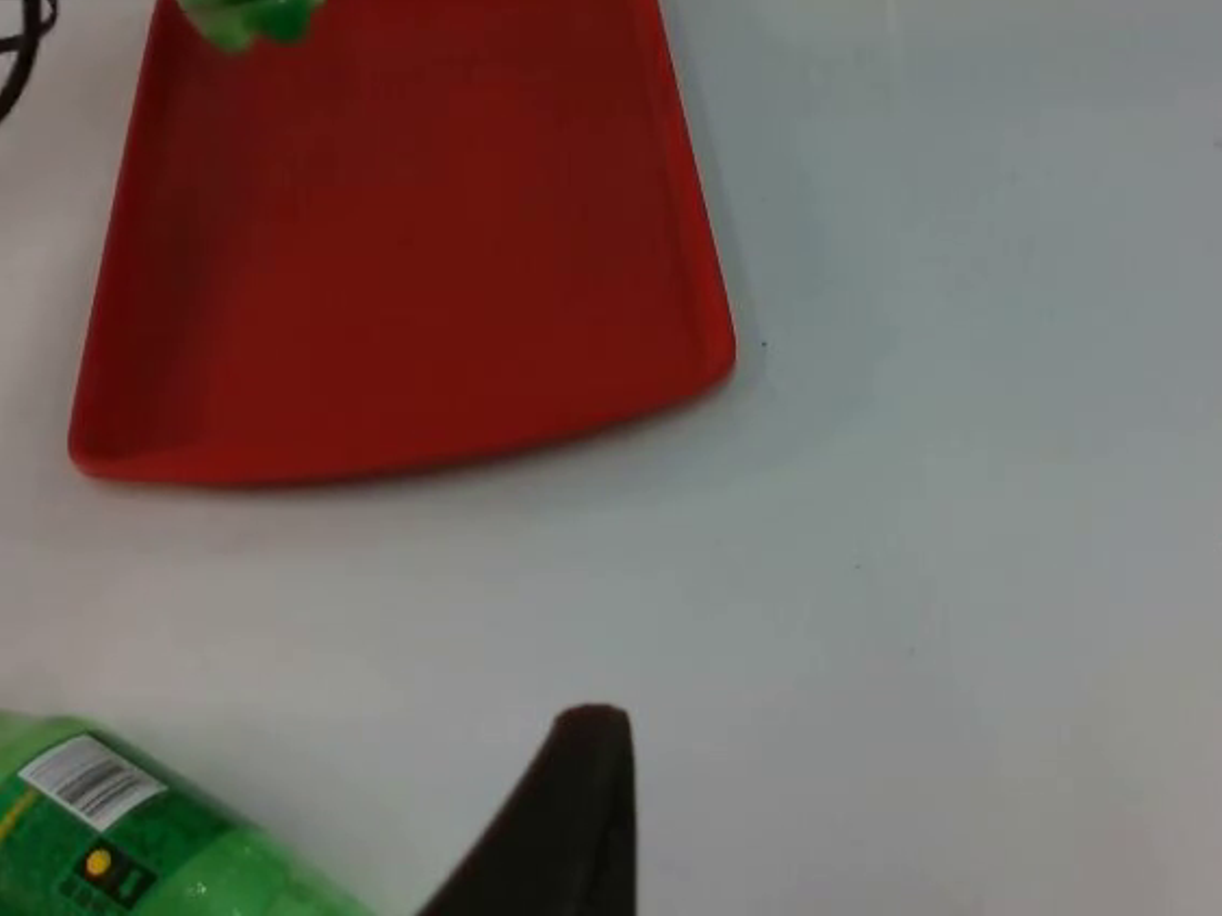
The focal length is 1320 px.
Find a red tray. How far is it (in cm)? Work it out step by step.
Location: (411, 237)
Edges: (110, 235), (685, 136)
Apparent size = sqrt((685 - 110)**2 + (235 - 136)**2) = 583 px
Actual size ~ 25.5 cm
Distance = focal length * actual size / apparent size = 1320 * 25.5 / 583 = 57.7 cm
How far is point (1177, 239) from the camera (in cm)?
54.9
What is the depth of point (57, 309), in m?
0.57
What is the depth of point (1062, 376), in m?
0.51
